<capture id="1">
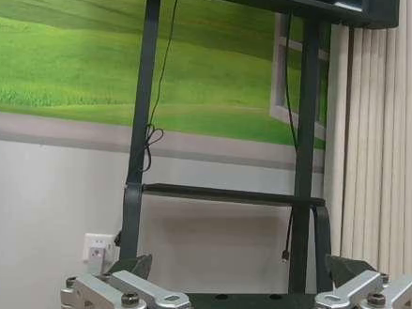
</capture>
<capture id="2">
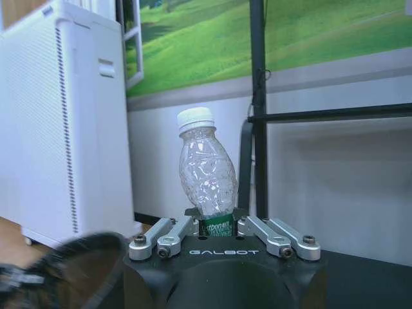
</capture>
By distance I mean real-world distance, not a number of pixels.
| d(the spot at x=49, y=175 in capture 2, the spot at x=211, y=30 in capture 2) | 945 mm |
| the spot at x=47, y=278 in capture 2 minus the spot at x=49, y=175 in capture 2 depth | -635 mm |
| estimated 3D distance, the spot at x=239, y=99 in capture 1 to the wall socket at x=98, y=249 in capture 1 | 649 mm |
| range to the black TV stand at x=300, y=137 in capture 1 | 1152 mm |
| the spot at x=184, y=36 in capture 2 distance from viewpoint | 1222 mm |
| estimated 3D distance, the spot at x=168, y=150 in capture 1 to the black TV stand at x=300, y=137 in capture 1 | 419 mm |
